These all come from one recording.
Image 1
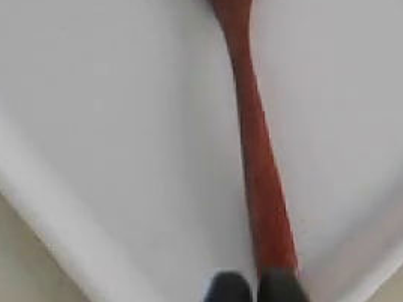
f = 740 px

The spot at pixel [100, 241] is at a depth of 288 millimeters.
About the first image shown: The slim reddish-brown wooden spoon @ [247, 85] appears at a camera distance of 298 millimeters.
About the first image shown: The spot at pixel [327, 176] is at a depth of 289 millimeters.
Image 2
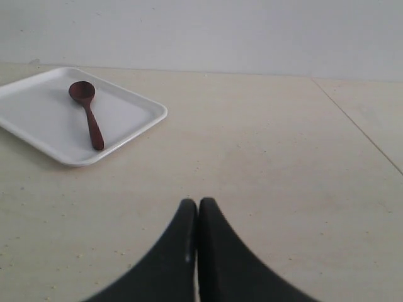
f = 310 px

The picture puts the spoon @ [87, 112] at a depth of 480 millimeters.
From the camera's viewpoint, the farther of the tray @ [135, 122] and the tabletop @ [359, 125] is the tabletop.
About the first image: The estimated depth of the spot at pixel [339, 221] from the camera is 284 millimeters.
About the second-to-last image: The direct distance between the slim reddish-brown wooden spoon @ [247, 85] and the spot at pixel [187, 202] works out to 53 millimeters.
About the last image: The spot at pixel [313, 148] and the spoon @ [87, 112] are 355 millimeters apart.
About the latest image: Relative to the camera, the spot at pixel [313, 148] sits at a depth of 487 millimeters.
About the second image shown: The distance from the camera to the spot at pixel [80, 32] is 608 millimeters.
